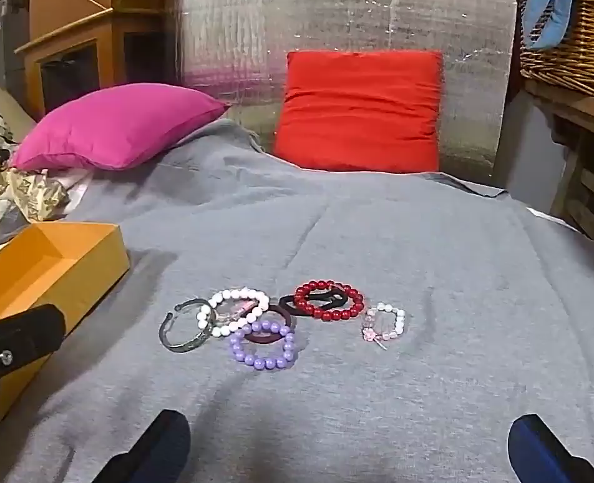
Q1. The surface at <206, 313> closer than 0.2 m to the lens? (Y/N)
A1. N

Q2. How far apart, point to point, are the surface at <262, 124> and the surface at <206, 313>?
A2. ~892 mm

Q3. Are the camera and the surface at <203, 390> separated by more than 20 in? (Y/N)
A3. N

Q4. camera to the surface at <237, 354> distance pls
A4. It's about 319 mm away.

